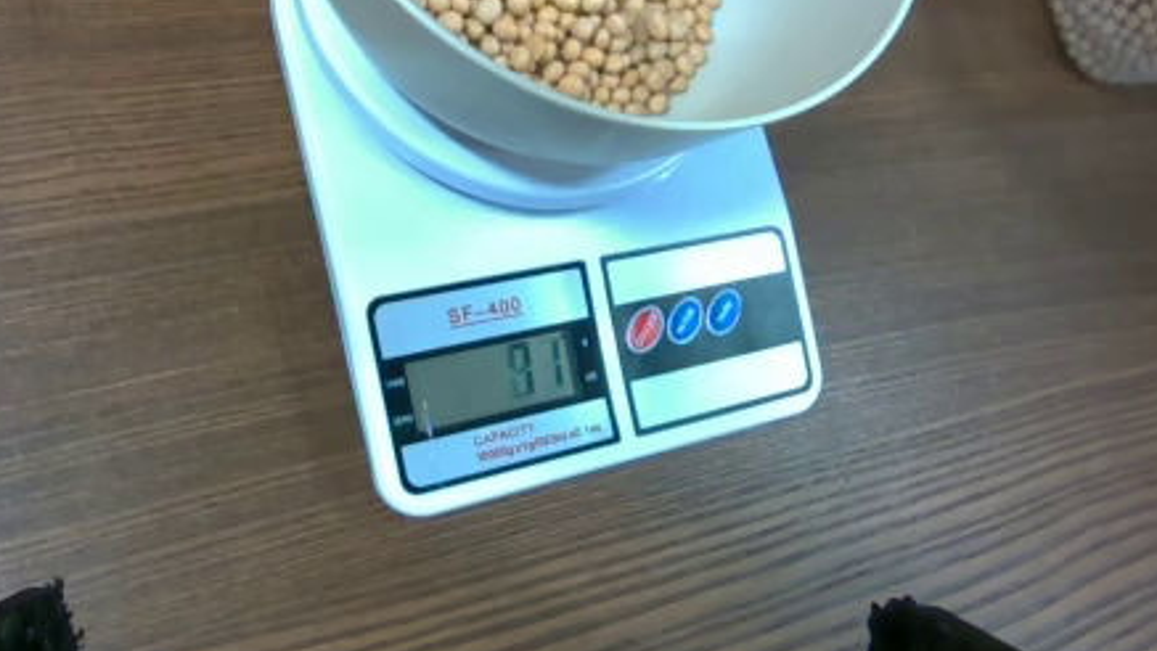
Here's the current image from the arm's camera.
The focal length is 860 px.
Looking at the display at 477,385, how wide is it? Use a full sentence.
The display at 477,385 is roughly 2.0 cm across.
What is the true length of the display at 477,385, not its size in pixels? Use a full sentence.
The longest measurement of the display at 477,385 is around 5.0 cm.
what's the real distance the scale at 573,305 to the display at 477,385
Use a full sentence.
The distance from the scale at 573,305 to the display at 477,385 is 3.8 cm.
distance camera the display at 477,385
Use a full sentence.
Looking through the camera, the display at 477,385 is about 24.6 cm away.
